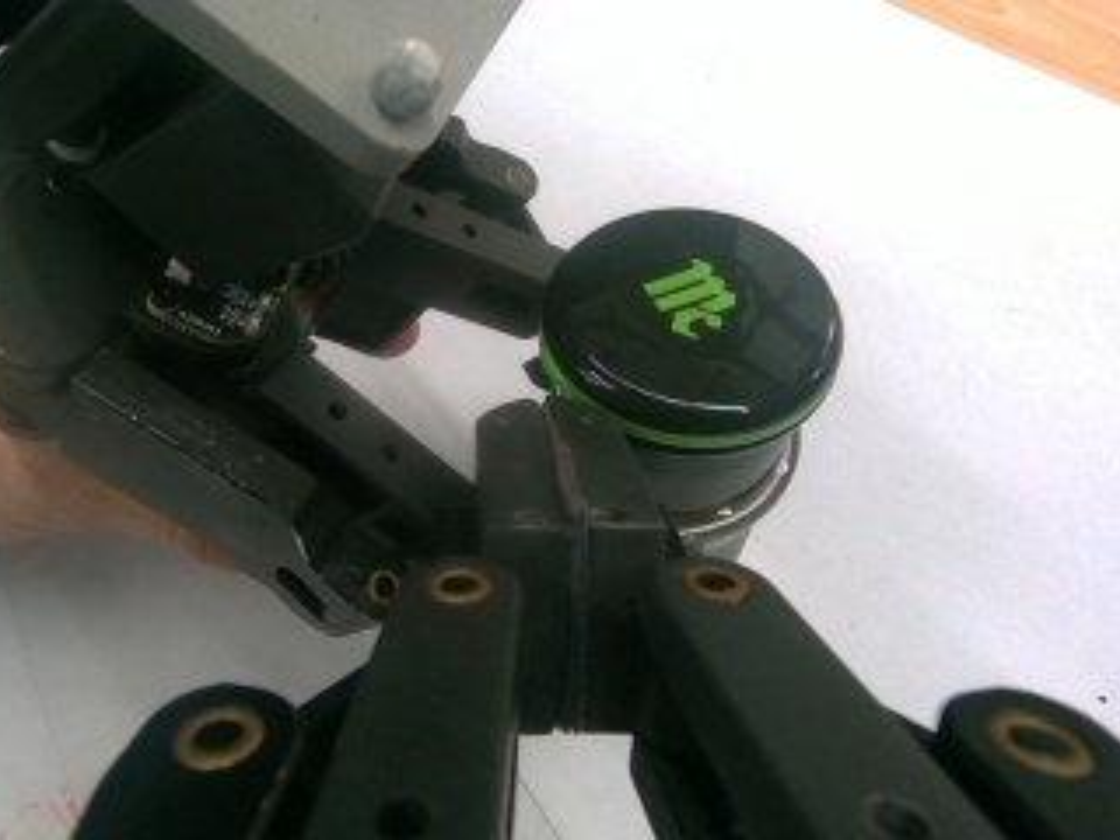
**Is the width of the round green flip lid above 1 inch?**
Yep

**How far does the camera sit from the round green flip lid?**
4.0 inches

